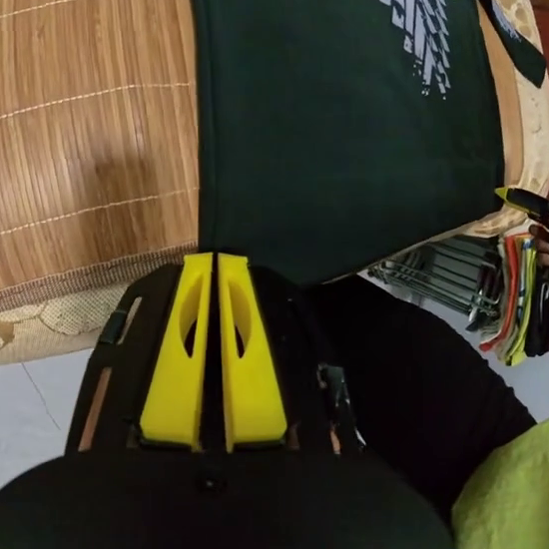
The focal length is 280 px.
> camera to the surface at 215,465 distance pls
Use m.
0.051 meters
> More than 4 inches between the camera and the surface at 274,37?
yes
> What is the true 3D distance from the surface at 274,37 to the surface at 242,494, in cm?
28.4 centimeters
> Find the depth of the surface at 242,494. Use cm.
4.7 centimeters
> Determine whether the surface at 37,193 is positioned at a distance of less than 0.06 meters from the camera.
no
